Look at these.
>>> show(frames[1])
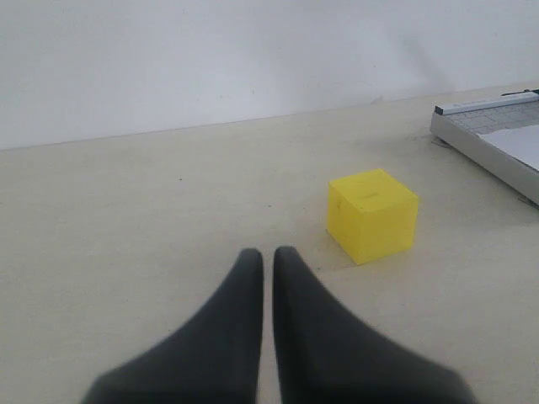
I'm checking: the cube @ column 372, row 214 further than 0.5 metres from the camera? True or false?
False

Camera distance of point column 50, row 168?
Approximately 0.548 metres.

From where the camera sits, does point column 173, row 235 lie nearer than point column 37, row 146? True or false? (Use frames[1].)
True

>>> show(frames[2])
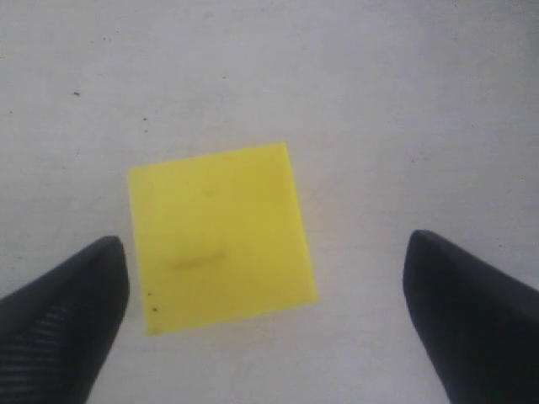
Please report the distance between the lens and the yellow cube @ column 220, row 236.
Its depth is about 0.152 metres.

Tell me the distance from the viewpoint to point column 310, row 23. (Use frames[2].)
The depth is 0.243 metres.

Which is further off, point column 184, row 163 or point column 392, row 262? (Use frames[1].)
The farther one is point column 184, row 163.

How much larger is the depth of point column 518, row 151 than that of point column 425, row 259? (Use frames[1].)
My estimate is 0.096 metres.

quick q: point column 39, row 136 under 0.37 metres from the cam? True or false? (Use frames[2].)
True

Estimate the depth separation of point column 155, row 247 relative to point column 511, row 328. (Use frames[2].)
Estimated 0.073 metres.

